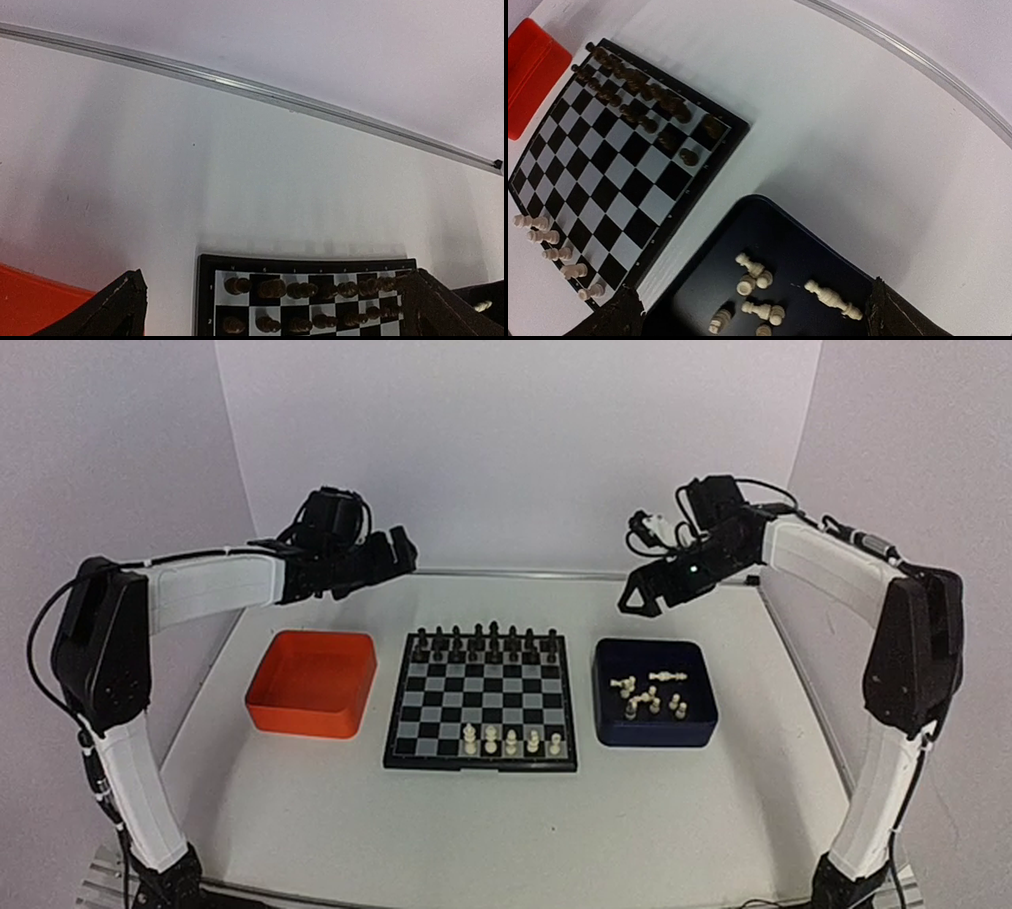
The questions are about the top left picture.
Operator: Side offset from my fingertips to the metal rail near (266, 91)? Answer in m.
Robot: left 0.014 m
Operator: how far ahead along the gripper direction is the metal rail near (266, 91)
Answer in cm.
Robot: 34.9 cm
